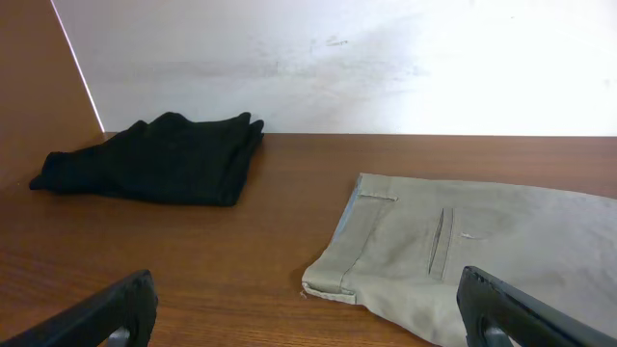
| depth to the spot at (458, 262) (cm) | 32.4 |
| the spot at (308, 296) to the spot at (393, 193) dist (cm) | 19.7 |
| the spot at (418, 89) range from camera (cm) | 56.9 |
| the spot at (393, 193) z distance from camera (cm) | 42.7 |
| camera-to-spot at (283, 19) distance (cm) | 54.1 |
